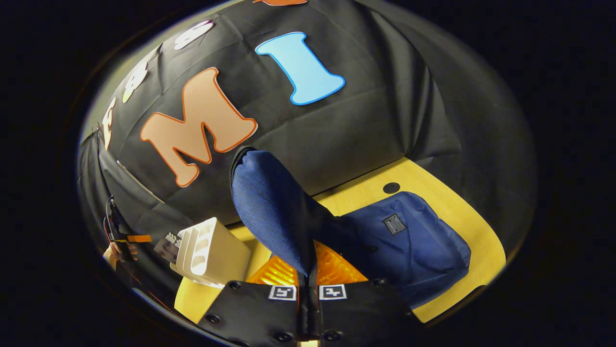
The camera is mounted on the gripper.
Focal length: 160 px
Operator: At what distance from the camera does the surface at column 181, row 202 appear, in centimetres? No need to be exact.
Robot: About 48 centimetres from the camera.
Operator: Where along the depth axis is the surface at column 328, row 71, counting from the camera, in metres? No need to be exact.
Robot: The camera is 0.32 metres from the surface at column 328, row 71.
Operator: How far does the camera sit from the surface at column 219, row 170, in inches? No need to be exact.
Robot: 17 inches or so.
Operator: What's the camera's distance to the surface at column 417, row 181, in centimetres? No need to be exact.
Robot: About 38 centimetres from the camera.
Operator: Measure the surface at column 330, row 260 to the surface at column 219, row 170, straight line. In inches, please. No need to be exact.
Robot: My estimate is 18 inches.
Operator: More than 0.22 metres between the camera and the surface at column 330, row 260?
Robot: No
